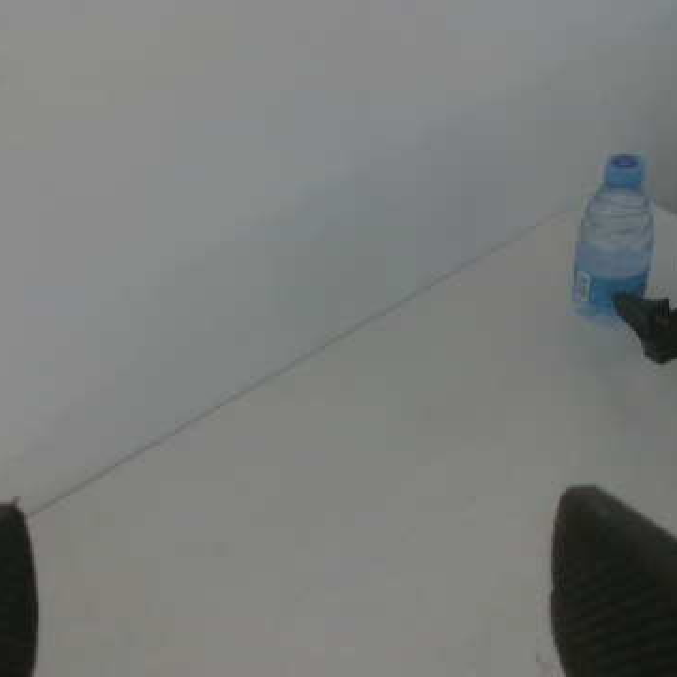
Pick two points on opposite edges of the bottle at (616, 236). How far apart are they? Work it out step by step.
Real span ≈ 6.3 cm
Edge pixels: (579, 231), (653, 241)
Apparent span = √((653 − 579)² + (241 − 231)²) = 75 px
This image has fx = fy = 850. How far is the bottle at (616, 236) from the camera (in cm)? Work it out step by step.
Depth = focal length × real span ÷ apparent span = 850 × 6.3 ÷ 75 = 71.4 cm
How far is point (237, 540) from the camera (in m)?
0.709
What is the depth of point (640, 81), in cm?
89.6
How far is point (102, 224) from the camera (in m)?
0.634
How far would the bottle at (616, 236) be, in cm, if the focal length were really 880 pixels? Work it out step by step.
Depth = focal length × real span ÷ apparent span = 880 × 6.3 ÷ 75 = 73.9 cm
